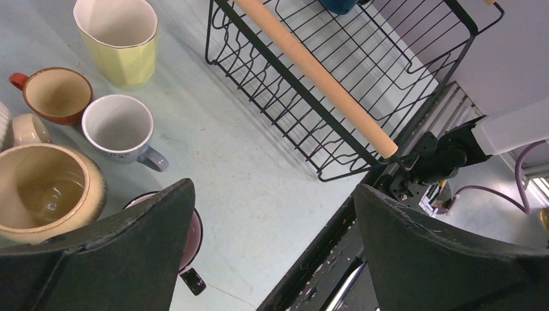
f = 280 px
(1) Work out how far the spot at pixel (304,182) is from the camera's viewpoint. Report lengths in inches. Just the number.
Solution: 18.3
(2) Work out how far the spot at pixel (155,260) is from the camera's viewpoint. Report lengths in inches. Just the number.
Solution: 4.0
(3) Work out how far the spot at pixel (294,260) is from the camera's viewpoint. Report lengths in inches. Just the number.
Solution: 16.5
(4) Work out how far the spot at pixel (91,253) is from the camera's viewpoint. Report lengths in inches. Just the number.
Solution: 2.7
